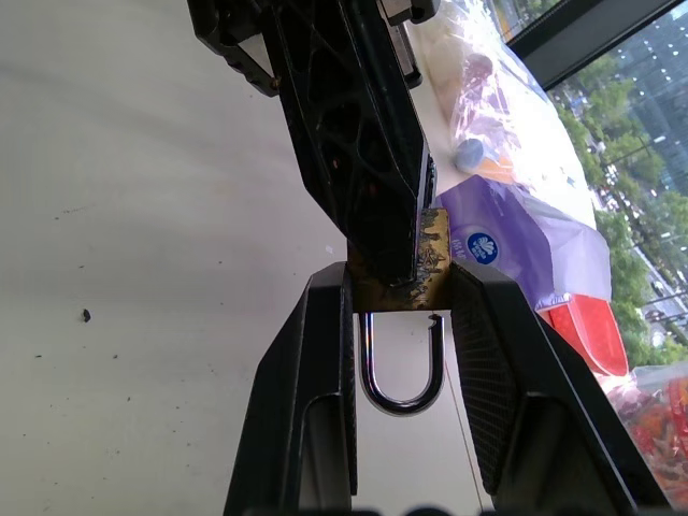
camera-to-brass padlock near <431, 248> distance:
9.5 cm
measured depth of the point at <397, 231>:
8.9 cm
camera-to-point at <192, 198> distance:
22.9 cm
the point at <479, 87> vs the point at <192, 209> farther:
The point at <479, 87>
closer one (the point at <364, 191>, the point at <512, 389>):
The point at <512, 389>
camera range to the point at <80, 259>:
18.0 cm
the point at <512, 389> → the brass padlock near <431, 248> length:
3.9 cm
